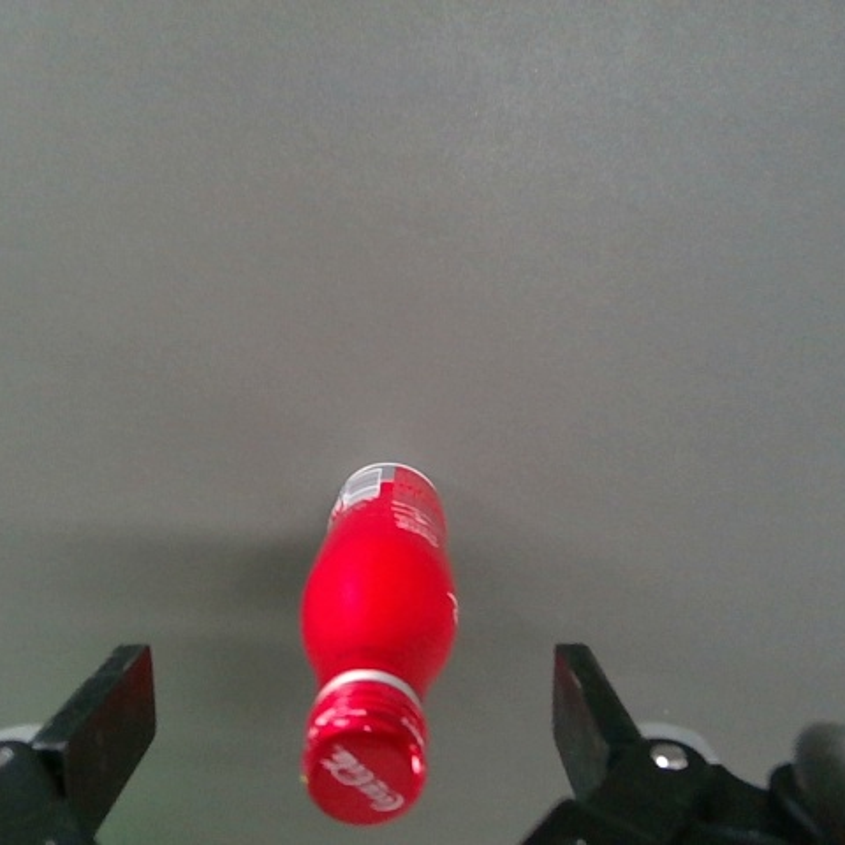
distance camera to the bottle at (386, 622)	192 millimetres
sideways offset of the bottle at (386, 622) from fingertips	Right 9 millimetres
